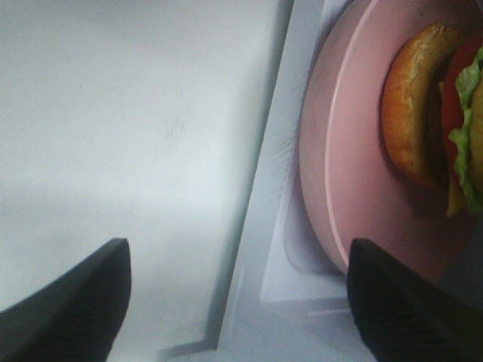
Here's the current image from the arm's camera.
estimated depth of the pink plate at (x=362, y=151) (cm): 25.2
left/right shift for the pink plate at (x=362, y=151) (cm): 8.3 right
